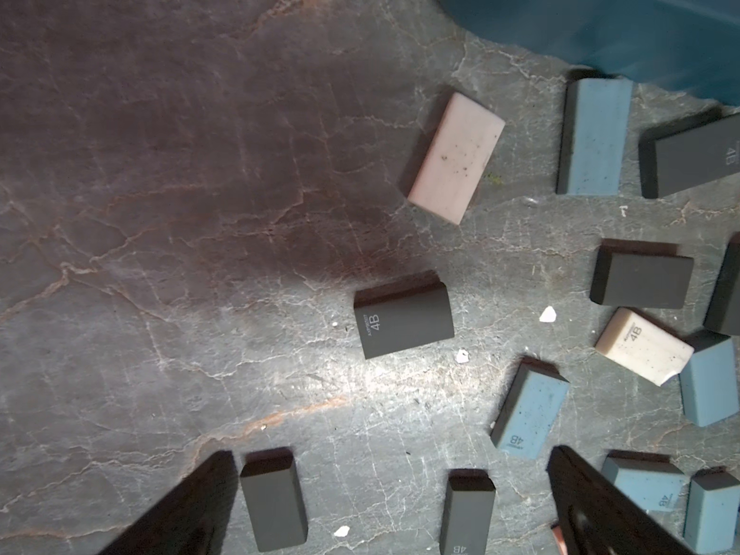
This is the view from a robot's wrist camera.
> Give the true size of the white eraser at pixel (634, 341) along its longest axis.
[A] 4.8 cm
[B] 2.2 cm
A
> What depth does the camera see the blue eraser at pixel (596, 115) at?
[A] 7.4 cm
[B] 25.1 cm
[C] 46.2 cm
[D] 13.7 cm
D
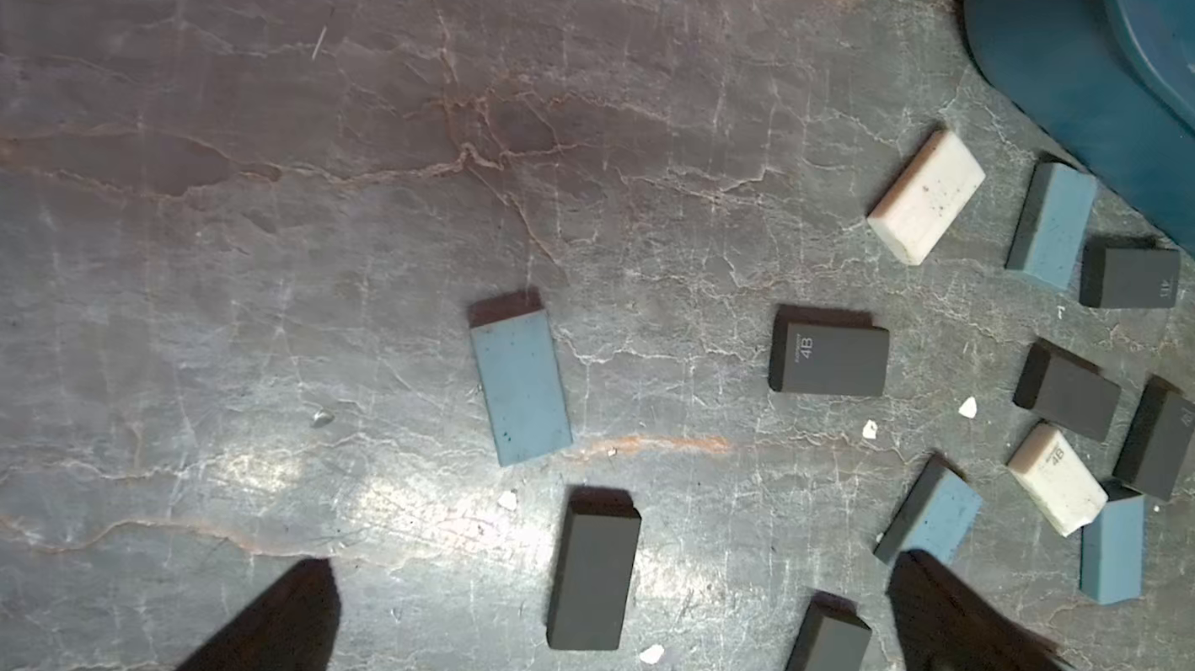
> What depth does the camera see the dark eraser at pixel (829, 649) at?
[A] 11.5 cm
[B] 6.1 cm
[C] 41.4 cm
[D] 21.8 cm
D
